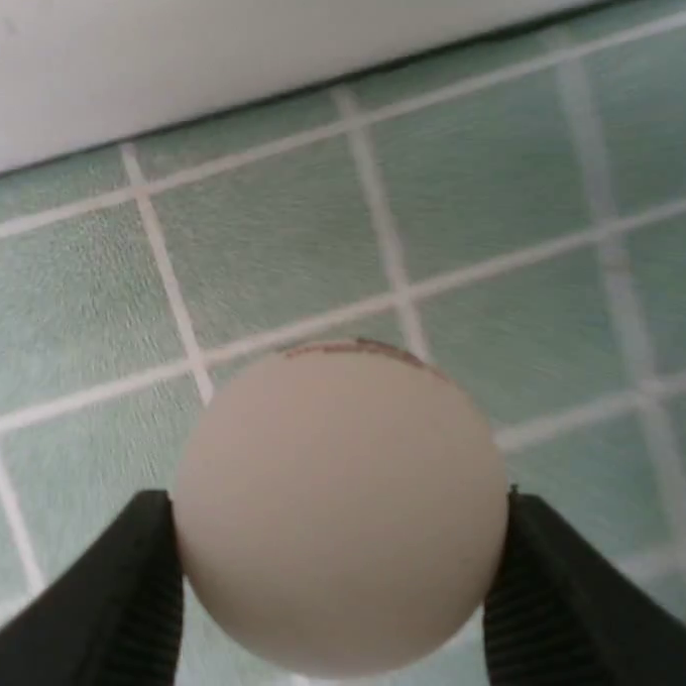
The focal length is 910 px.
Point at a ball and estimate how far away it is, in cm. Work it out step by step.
Position in the image: (385, 568)
Edge pixels: (177, 530), (506, 489)
Size in pixels = sqrt((506 - 177)**2 + (530 - 489)**2) = 332 px
True size ~ 3.9 cm
Depth = focal length * true size / size in pixels = 910 * 3.9 / 332 = 10.7 cm
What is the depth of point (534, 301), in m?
0.206
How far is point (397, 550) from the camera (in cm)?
10.1
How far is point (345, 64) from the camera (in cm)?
19.7
